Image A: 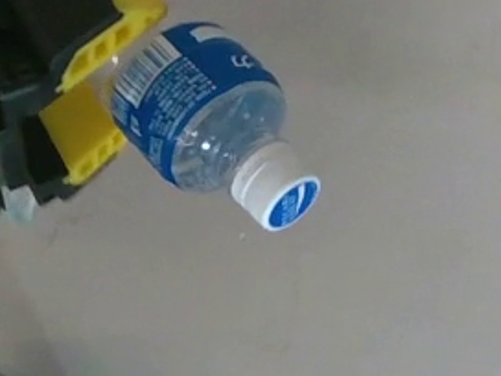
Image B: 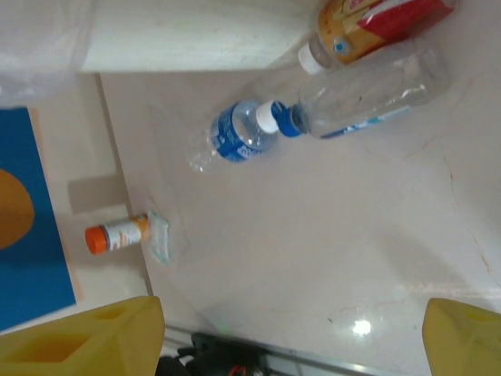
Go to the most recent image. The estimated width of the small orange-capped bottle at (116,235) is 0.051m.
